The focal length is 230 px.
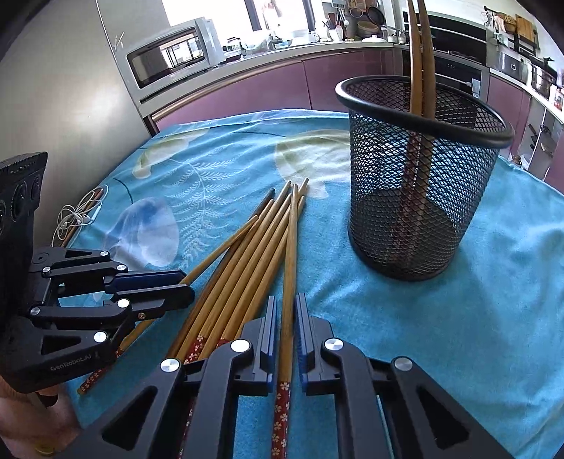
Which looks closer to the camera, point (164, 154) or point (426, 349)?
point (426, 349)

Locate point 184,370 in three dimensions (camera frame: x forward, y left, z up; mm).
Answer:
(65, 36, -50)

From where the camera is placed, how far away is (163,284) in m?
0.139

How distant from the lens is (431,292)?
111 mm

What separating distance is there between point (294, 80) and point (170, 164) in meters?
0.847

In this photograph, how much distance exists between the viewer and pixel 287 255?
0.148m

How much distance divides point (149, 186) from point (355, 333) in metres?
0.304

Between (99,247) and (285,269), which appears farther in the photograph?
(99,247)

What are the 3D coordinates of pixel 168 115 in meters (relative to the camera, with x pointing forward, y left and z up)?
(0.569, 0.347, 0.357)

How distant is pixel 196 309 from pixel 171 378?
0.078 m

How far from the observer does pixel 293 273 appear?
138 mm

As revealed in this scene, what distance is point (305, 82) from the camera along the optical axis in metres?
0.927

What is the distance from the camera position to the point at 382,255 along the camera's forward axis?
0.122 m

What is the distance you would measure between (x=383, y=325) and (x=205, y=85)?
80.0cm

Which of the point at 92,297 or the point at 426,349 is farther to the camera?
the point at 92,297

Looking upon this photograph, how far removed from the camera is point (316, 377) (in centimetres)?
6.6

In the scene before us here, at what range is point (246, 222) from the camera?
17.6cm

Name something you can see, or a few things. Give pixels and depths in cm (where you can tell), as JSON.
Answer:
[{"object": "loose chopsticks", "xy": [242, 257], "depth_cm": 15.3}, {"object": "blue tablecloth", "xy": [467, 342], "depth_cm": 8.3}, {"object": "mesh holder", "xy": [423, 176]}]
